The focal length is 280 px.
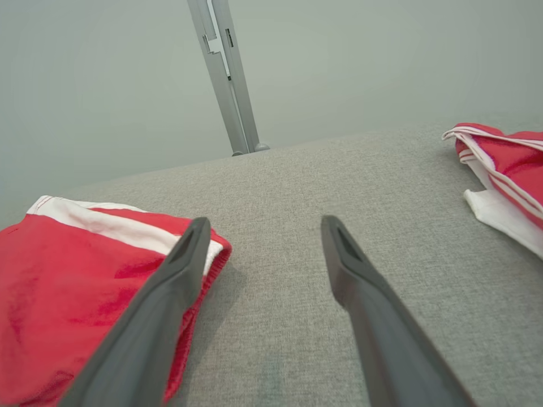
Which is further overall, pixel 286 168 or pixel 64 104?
pixel 64 104

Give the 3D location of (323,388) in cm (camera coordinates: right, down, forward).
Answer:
(2.6, 9.1, 13.7)

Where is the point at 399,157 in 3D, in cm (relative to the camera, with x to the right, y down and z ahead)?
(12.8, -4.5, 28.8)

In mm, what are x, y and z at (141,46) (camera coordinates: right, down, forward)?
(-261, -317, 542)

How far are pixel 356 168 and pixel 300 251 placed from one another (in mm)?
124

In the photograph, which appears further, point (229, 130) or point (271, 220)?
point (229, 130)

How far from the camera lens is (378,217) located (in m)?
0.220

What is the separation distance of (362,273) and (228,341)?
0.112m

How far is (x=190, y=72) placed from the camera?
0.573m

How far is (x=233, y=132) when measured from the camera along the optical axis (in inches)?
25.40

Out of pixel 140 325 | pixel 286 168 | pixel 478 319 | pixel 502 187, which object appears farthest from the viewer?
pixel 286 168

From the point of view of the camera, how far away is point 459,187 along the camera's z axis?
234 millimetres

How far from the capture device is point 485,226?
197 millimetres

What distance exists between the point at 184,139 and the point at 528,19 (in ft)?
2.348

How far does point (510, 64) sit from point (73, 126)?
94.2cm

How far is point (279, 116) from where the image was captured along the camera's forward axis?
0.628 meters

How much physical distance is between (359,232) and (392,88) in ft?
1.623

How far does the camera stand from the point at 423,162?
0.274 m

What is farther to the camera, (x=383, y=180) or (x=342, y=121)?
(x=342, y=121)

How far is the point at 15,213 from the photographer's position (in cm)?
35.8

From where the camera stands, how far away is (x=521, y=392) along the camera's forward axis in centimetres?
12.4

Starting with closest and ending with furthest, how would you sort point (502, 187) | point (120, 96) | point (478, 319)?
point (478, 319), point (502, 187), point (120, 96)

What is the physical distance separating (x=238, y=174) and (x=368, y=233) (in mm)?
167
